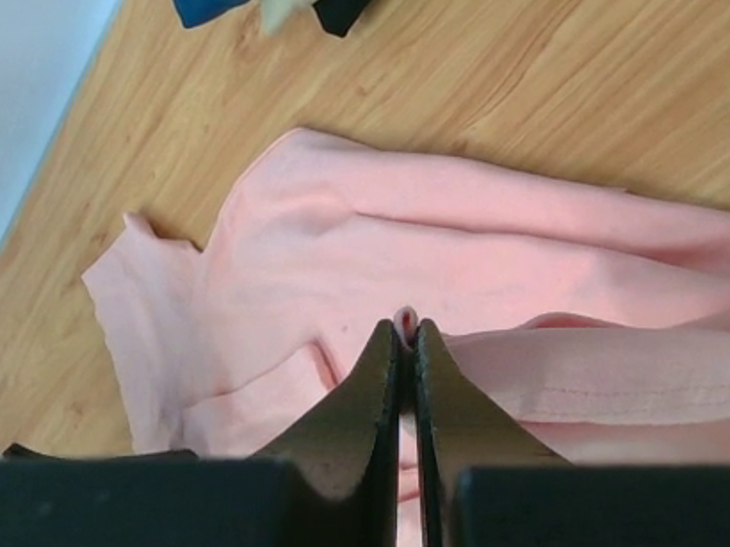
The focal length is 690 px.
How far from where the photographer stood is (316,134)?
447 mm

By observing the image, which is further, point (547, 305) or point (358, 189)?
point (358, 189)

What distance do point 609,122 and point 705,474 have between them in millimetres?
303

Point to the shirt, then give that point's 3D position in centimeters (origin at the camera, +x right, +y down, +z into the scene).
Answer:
(442,243), at (4.3, -1.7, 37.5)

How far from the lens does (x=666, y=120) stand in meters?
0.290

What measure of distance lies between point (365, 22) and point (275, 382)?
0.254 meters

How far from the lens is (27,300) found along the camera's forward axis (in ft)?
2.685

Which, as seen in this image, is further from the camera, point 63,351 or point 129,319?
point 63,351

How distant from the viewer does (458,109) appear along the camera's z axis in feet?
1.207

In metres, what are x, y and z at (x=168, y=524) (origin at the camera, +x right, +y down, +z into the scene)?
(-0.009, 0.012, 0.033)

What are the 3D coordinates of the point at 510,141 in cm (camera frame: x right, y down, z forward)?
(7.5, -6.8, 34.8)

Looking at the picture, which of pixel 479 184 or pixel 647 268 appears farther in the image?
pixel 479 184

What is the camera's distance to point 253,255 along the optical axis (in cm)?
50.8

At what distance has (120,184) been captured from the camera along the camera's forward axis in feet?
2.105

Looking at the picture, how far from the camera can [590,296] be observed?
305 mm

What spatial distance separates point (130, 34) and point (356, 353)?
0.366 meters

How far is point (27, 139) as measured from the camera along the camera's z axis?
29.63 inches

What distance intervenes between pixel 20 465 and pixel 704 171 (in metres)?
0.298
